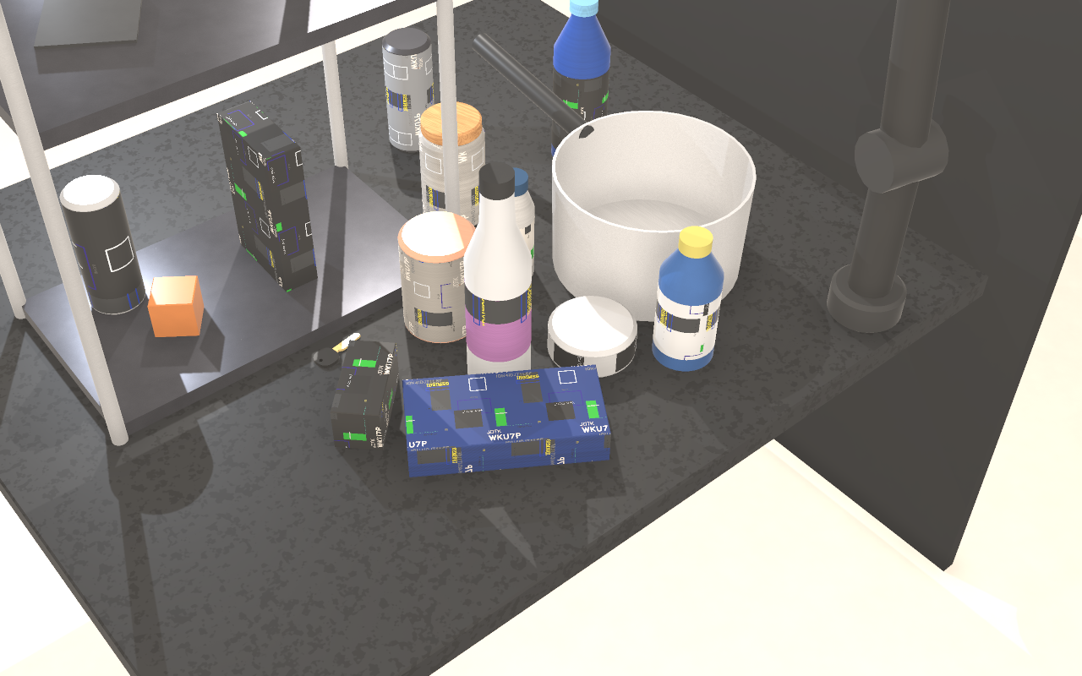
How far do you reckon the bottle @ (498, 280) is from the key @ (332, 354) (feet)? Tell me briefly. About 0.7 feet.
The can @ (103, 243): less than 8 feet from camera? Yes.
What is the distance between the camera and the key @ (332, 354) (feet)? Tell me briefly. Approximately 4.2 feet.
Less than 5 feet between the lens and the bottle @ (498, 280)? Yes.
